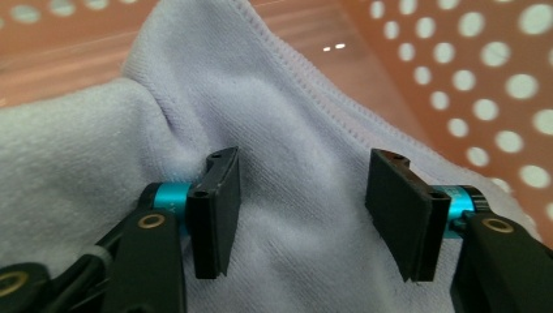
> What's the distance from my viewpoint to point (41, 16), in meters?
0.137 m
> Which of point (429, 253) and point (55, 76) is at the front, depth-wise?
point (429, 253)
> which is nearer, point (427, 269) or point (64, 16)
point (427, 269)
